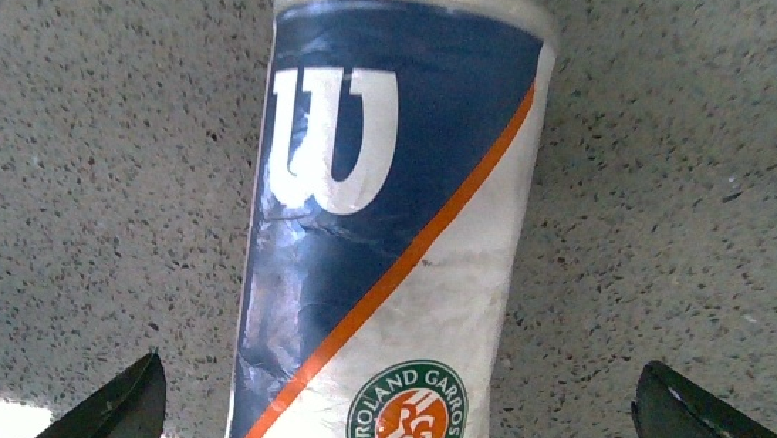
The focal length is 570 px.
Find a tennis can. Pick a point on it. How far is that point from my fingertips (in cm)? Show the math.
Where the fingertips would meet: pixel (388, 374), depth ≈ 10.0 cm
Tennis can: pixel (405, 97), depth ≈ 11.1 cm
Ahead = object depth − fingertip depth = 11.1 − 10.0 = 1.1 cm
Right of the fingertips ≈ 0.4 cm
Down from the fingertips ≈ -5.2 cm
Total distance = √(ahead² + right² + down²) = √(1.1² + 0.4² + (-5.2)²) = 5.3 cm
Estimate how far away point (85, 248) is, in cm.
21.1
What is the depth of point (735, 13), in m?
0.165
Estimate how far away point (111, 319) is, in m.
0.211
